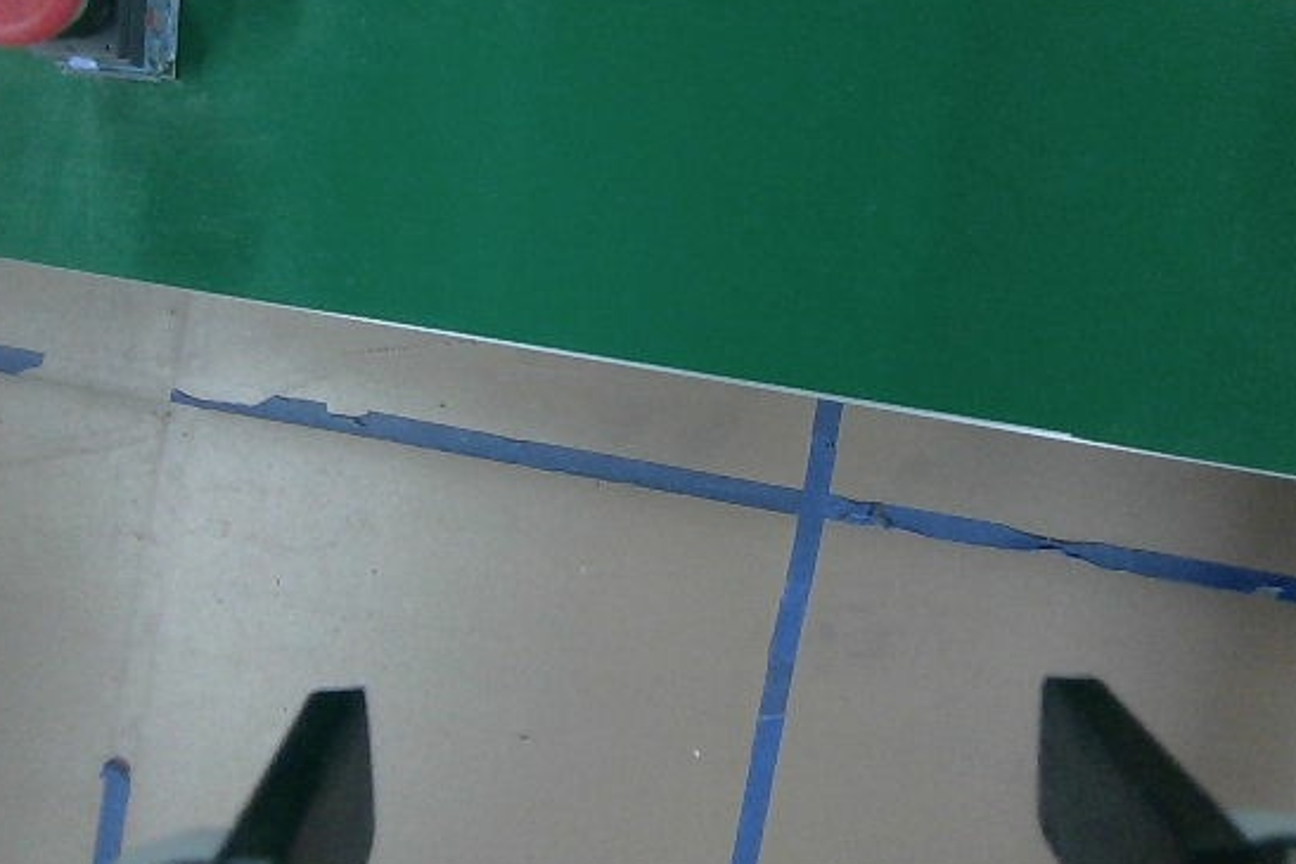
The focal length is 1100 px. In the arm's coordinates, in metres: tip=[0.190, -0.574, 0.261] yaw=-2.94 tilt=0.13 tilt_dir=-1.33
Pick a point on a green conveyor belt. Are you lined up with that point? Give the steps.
Green conveyor belt: pixel (529, 107)
Spot straight below the gripper: (654, 474)
Offset right in the image: about -0.039 m
Offset up in the image: about 0.127 m
Image right, in the arm's axes = (cos(yaw), sin(yaw)) = (cos(-2.94), sin(-2.94)) = (-0.980, -0.200)
Image up, in the arm's axes = (-sin(yaw), cos(yaw)) = (0.200, -0.980)
Move = offset right * image right + offset up * image up = -0.039 * (-0.980, -0.200) + 0.127 * (0.200, -0.980) = (0.064, -0.117) m
Target = tip + move = (0.190, -0.574) + (0.064, -0.117) = (0.254, -0.691) m
Distance to move = sqrt(0.064^2 + (-0.117)^2) = 0.133 m
Lined up (within 0.02 m)? 0.133 >= 0.02, so no
